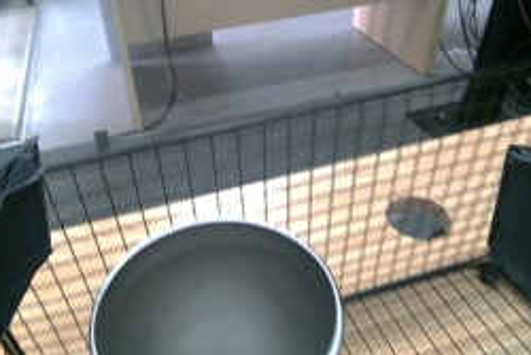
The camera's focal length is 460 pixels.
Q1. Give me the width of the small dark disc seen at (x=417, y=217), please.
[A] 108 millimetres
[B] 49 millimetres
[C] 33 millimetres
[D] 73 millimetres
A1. [B]

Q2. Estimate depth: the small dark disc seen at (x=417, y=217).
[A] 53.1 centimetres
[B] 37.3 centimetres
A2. [B]

